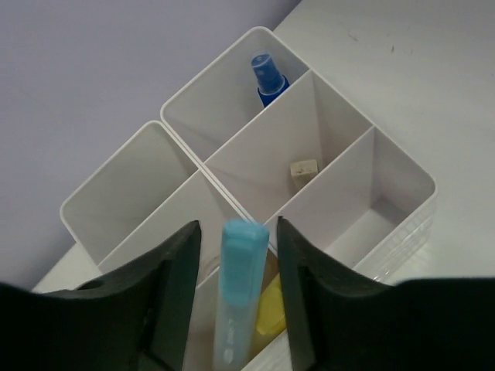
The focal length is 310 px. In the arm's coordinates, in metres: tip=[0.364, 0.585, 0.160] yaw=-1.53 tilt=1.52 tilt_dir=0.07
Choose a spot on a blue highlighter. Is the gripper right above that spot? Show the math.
Blue highlighter: pixel (244, 239)
Going straight down, the gripper lands at: (238, 227)
Offset right in the image ≈ 0.005 m
Offset up in the image ≈ -0.008 m
Image right, in the arm's axes = (cos(yaw), sin(yaw)) = (cos(-1.53), sin(-1.53)) = (0.041, -0.999)
Image up, in the arm's axes = (-sin(yaw), cos(yaw)) = (0.999, 0.041)
Move = offset right × image right + offset up × image up = 0.005 × (0.041, -0.999) + (-0.008) × (0.999, 0.041) = (-0.008, -0.005) m
New position = tip + move = (0.364, 0.585) + (-0.008, -0.005) = (0.356, 0.580) m
Length of the move = √((-0.008)² + (-0.005)²) = 0.009 m
Lined up (within 0.02 m)? 0.009 < 0.02, so yes
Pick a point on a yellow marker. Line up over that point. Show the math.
Yellow marker: pixel (271, 320)
Going straight down, the gripper lands at: (238, 227)
Offset right in the image ≈ -0.004 m
Offset up in the image ≈ -0.033 m
Image right, in the arm's axes = (cos(yaw), sin(yaw)) = (cos(-1.53), sin(-1.53)) = (0.041, -0.999)
Image up, in the arm's axes = (-sin(yaw), cos(yaw)) = (0.999, 0.041)
Move = offset right × image right + offset up × image up = -0.004 × (0.041, -0.999) + (-0.033) × (0.999, 0.041) = (-0.033, 0.003) m
New position = tip + move = (0.364, 0.585) + (-0.033, 0.003) = (0.331, 0.588) m
Length of the move = √((-0.033)² + 0.003²) = 0.033 m
Lined up to begin with (within 0.02 m)? 0.033 ≥ 0.02, so no
